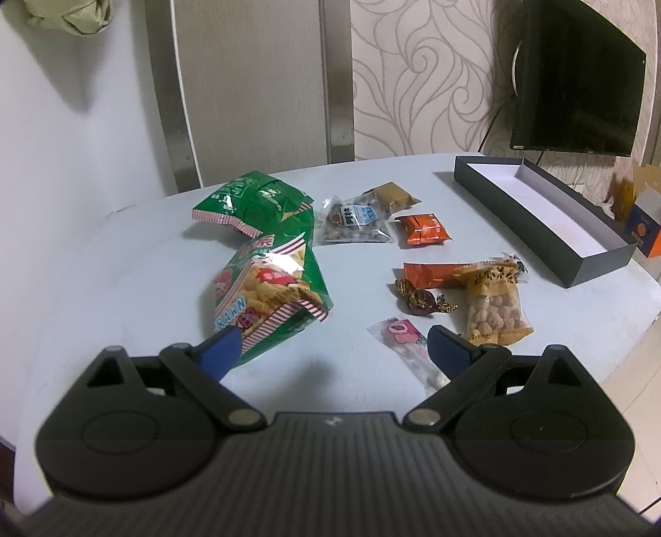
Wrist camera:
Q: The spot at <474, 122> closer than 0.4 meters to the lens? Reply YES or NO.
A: NO
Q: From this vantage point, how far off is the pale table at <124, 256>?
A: about 0.361 meters
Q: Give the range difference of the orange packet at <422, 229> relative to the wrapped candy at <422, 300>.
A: about 0.079 meters
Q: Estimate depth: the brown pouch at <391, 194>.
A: about 0.405 meters
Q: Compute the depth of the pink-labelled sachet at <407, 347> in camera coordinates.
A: about 0.240 meters
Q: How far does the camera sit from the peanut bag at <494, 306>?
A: about 0.240 meters
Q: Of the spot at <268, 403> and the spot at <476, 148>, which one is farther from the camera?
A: the spot at <476, 148>
